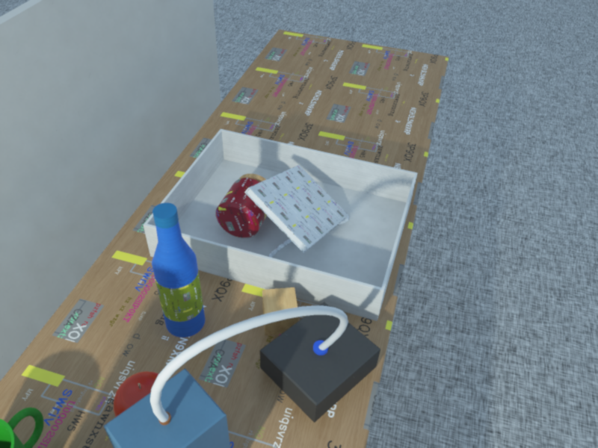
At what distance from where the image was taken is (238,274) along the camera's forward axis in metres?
0.878

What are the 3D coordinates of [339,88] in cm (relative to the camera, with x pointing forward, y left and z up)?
(136.5, -10.4, 34.5)

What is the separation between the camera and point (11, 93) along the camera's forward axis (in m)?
0.932

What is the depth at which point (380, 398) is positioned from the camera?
4.877 ft

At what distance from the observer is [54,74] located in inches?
40.33

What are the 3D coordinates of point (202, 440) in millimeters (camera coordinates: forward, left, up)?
(547, 99, -221)

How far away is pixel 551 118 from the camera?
2580 millimetres

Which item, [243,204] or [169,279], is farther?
[243,204]

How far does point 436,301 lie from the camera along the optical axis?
68.58 inches

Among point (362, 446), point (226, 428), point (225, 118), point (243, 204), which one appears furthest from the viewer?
point (225, 118)

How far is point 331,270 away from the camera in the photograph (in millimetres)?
911

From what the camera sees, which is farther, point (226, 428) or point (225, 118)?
point (225, 118)

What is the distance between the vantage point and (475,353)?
1602mm

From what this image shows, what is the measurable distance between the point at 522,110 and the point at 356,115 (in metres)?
1.678

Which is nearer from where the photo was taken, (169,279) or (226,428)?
(226,428)

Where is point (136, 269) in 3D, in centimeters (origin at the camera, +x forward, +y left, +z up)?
(90.3, 27.4, -7.6)

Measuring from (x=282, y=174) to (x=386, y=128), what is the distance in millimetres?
402

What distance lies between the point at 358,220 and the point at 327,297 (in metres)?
0.213

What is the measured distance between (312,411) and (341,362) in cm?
7.4

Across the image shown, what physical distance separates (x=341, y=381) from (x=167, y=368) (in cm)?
29.6

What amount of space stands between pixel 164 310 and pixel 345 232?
0.363 m

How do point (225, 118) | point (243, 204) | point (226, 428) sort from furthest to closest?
1. point (225, 118)
2. point (243, 204)
3. point (226, 428)

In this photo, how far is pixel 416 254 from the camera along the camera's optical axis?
189.0cm
